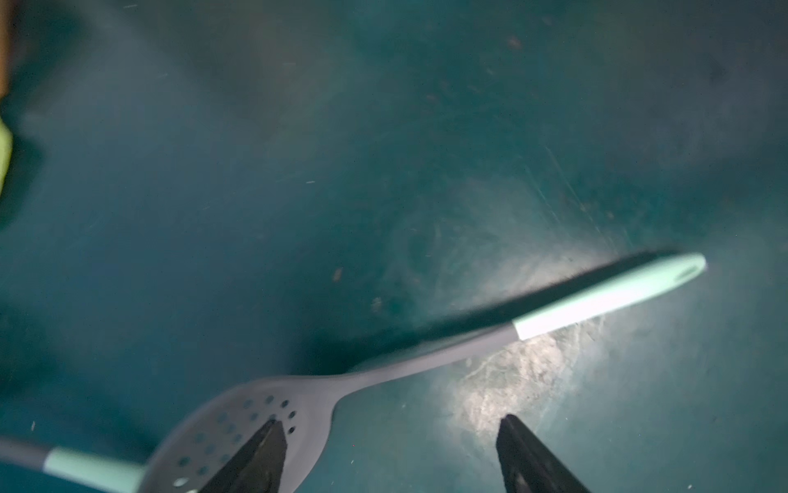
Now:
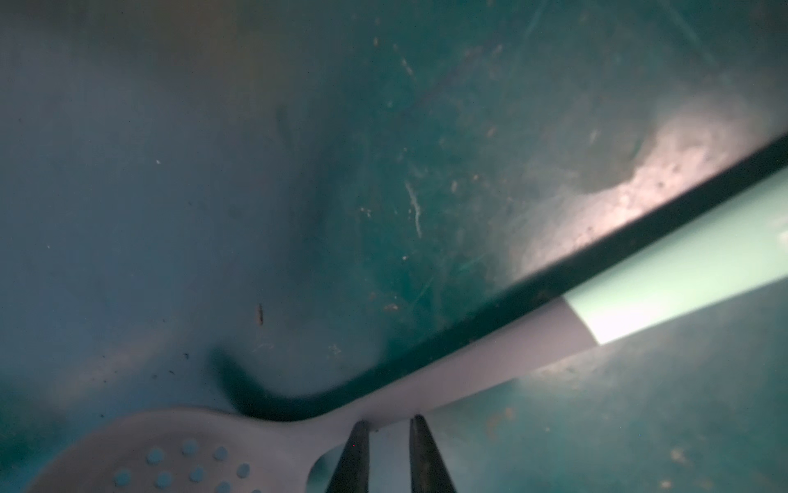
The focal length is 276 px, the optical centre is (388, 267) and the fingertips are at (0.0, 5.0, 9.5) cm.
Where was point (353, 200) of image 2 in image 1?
[409, 223]
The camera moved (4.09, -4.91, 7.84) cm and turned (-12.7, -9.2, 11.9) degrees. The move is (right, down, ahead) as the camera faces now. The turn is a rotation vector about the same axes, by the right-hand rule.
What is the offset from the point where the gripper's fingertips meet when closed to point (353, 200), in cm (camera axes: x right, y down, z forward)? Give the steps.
Same point in image 1: (409, 223)
Lens distortion: small
With the camera's turn undone = (409, 223) rotated by (12.7, 9.2, -11.9) degrees = (440, 147)
Parallax in x = 440 - 353 = 87 px
Pixels from centre = 440 - 388 = 52 px
Depth = (focal length * move right - pixels from centre * move ahead) / parallax = (276 * 4.09 - 52 * 7.84) / 87 = (1128.84 - 407.68) / 87 = 721.16 / 87 = 8.3 cm
Right of the camera = (x - centre x) * depth / focal length = (353 - 388) * 8.3 / 276 = -1.1 cm
Down from the camera = (y - centre y) * depth / focal length = (200 - 267) * 8.3 / 276 = -2.0 cm
Offset = (right, down, depth) - fingertips = (-1.1, -2.0, 8.3) - (0.0, 5.0, 9.5) = (-1.1, -7.0, -1.2) cm
Between the fingers? no
